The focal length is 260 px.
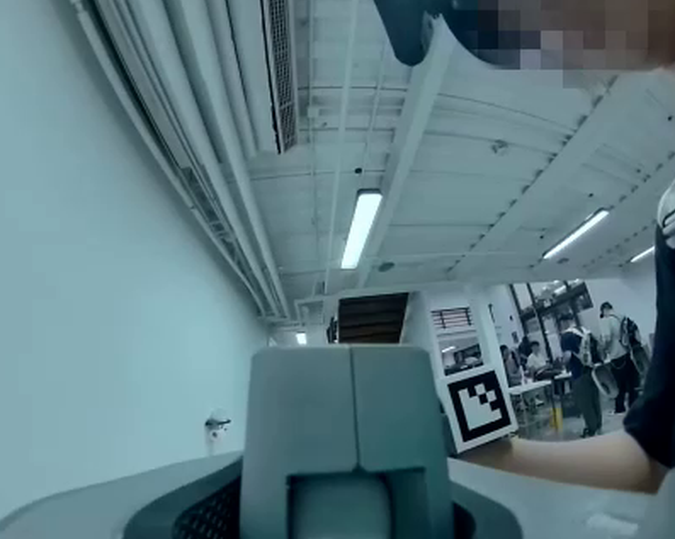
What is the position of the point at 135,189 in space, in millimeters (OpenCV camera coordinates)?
(-1066, -477, 1173)

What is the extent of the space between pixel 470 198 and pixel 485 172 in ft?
1.24

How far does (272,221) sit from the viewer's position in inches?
102.08

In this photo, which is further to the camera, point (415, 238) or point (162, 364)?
point (415, 238)

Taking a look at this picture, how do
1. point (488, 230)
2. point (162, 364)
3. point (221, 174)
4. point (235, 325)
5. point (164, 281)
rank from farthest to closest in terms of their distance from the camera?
1. point (488, 230)
2. point (235, 325)
3. point (221, 174)
4. point (164, 281)
5. point (162, 364)

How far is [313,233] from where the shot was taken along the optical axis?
2.89 metres

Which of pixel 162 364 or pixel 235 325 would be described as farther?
pixel 235 325

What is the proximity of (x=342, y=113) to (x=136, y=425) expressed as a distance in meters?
1.95

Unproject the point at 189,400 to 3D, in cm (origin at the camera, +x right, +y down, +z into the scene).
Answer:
(-94.9, 80.3, 134.5)

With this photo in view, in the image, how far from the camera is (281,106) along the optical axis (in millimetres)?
1361

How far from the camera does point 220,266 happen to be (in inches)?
96.93

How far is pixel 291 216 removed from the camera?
257.6cm

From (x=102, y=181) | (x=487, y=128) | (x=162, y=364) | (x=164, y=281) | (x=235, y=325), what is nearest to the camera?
(x=102, y=181)

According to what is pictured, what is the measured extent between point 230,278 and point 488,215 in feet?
10.27

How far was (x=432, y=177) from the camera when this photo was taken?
2359mm

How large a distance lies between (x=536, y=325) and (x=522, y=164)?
354.2cm

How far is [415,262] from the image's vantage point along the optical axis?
3.75 meters

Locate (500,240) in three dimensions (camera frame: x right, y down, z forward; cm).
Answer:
(216.2, -45.2, 319.1)

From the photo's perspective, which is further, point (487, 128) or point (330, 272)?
point (330, 272)

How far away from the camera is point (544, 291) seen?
4.25 m

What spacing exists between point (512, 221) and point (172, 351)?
3696 millimetres

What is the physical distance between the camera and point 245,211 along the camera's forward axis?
6.745ft

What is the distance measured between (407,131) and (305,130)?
699mm
